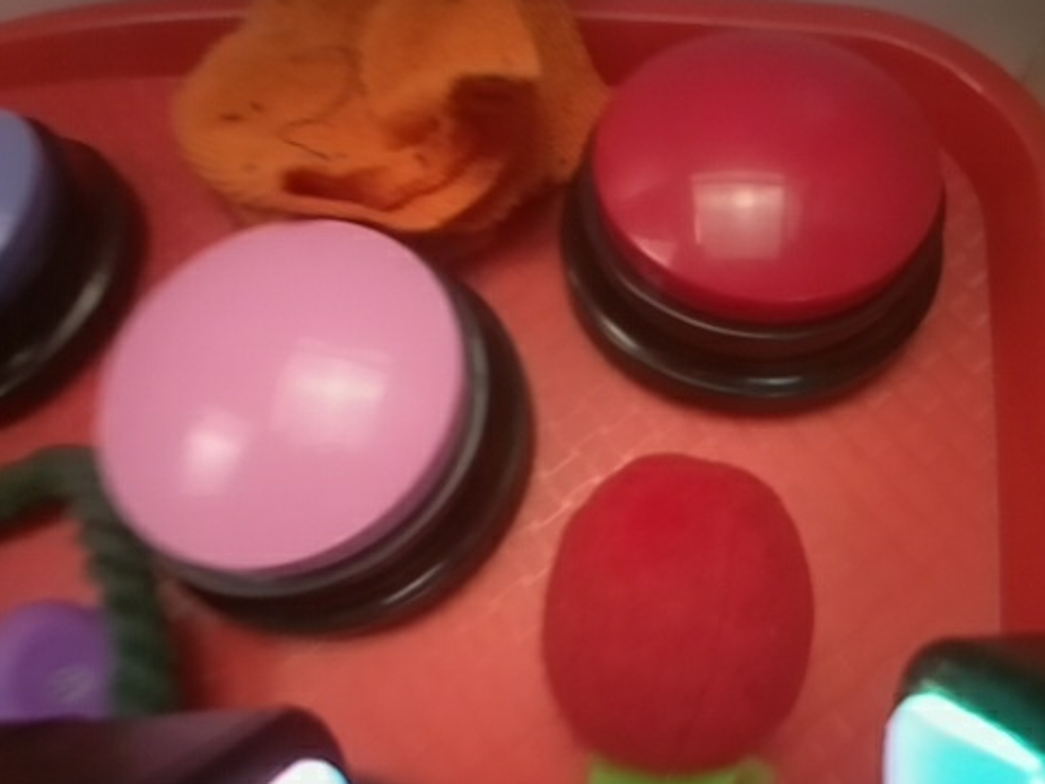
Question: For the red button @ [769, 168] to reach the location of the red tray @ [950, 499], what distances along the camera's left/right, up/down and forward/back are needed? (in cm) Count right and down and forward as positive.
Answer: 4.5, 6.3, 2.3

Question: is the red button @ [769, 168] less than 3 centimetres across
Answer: no

